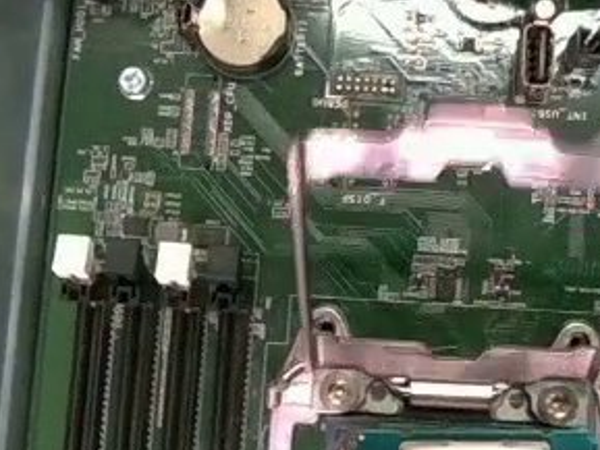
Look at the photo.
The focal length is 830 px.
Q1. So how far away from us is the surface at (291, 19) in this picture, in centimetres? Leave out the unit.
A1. 18.6

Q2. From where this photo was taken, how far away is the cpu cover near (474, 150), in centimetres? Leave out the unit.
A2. 18.1

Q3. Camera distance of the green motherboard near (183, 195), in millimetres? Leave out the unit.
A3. 190

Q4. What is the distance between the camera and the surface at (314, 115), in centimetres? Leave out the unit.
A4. 18.7

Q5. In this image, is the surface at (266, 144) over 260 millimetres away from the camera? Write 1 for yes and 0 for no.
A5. 0

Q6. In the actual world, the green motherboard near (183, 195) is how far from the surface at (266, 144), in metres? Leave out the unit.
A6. 0.022

